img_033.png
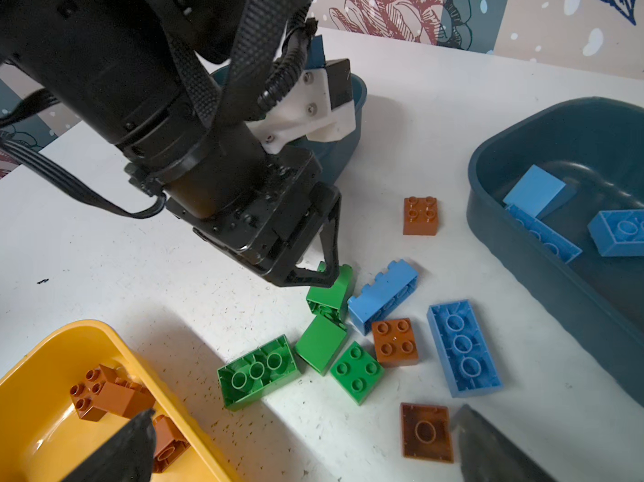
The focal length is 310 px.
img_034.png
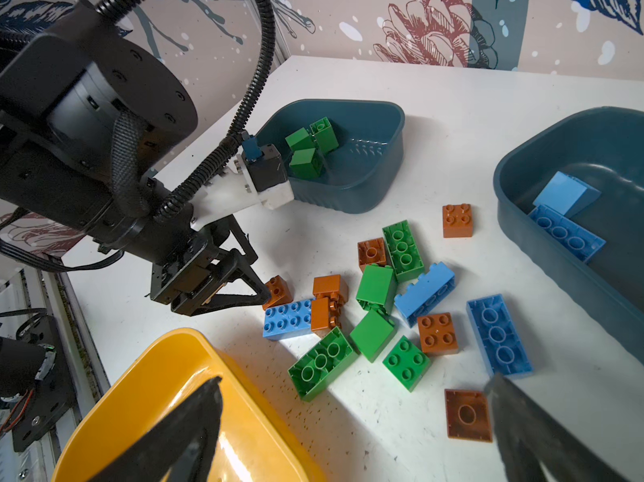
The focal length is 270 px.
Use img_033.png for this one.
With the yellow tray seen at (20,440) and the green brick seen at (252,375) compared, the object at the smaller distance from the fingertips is the green brick.
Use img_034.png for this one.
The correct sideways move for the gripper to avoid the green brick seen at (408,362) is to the left.
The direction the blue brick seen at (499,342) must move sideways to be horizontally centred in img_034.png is left.
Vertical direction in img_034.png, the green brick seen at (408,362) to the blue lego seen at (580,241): up.
